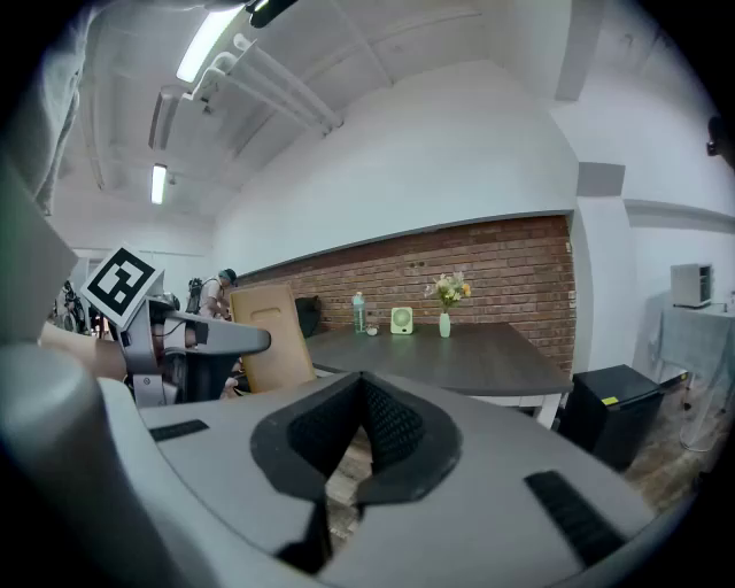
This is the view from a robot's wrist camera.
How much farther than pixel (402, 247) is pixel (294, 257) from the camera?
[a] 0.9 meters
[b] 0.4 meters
[b]
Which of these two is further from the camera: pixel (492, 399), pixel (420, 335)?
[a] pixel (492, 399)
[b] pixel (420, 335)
[b]
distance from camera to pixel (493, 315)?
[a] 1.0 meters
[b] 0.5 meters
[a]
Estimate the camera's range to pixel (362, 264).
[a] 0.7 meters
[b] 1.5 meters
[b]
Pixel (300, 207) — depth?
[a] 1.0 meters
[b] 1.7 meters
[b]
